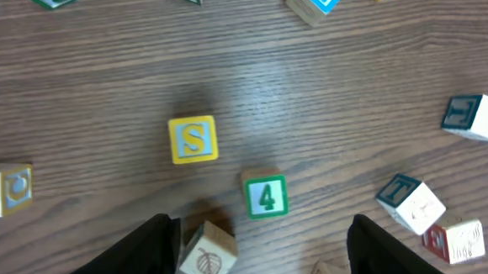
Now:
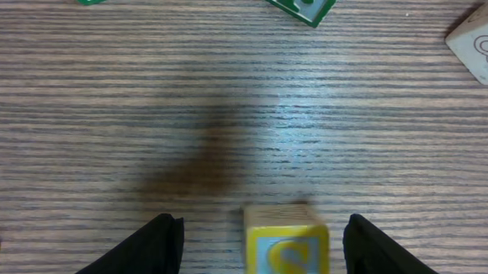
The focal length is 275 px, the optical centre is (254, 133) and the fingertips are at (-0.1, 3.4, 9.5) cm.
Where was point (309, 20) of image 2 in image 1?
[194, 1]
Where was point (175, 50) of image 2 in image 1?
[116, 32]
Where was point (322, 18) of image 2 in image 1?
out of view
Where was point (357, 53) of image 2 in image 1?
[230, 18]
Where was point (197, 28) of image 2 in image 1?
[126, 16]
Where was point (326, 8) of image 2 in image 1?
out of view
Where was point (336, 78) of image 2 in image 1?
[220, 35]
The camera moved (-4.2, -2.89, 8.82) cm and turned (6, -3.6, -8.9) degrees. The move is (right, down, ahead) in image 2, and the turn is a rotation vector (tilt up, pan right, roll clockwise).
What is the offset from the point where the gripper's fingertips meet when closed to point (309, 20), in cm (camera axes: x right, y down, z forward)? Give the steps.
In image 1: (194, 1)
Lens distortion: small
Corrected for the turn = (194, 1) rotated by (-6, 3.6, 8.9) degrees = (232, 30)
Disparity in x = 232 - 309 = -77 px
Pixels from centre = 232 - 254 = -22 px
Depth = (focal length * move right - pixels from centre * move ahead) / disparity = (275 * (-4.2) - (-22) * 8.82) / (-77) = (-1155 - (-194.04)) / (-77) = -960.96 / (-77) = 12.5 cm
Right of the camera = (x - centre x) * depth / focal length = (309 - 254) * 12.5 / 275 = 2.5 cm
Down from the camera = (y - centre y) * depth / focal length = (20 - 133) * 12.5 / 275 = -5.1 cm
Offset = (right, down, depth) - fingertips = (2.5, -5.1, 12.5) - (-0.1, 3.4, 9.5) = (2.6, -8.5, 3.0) cm
Would the fingertips close on that exact spot? no
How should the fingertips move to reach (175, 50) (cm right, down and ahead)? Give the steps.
In image 1: (116, 32)
Lens distortion: small, but the parallax is too slight for a reliable depth
Depth: about 12.6 cm
Right of the camera = (x - centre x) * depth / focal length = (175 - 254) * 12.6 / 275 = -3.6 cm
Down from the camera = (y - centre y) * depth / focal length = (50 - 133) * 12.6 / 275 = -3.8 cm
Offset = (right, down, depth) - fingertips = (-3.6, -3.8, 12.6) - (-0.1, 3.4, 9.5) = (-3.5, -7.2, 3.1) cm
Would the fingertips close on that exact spot? no
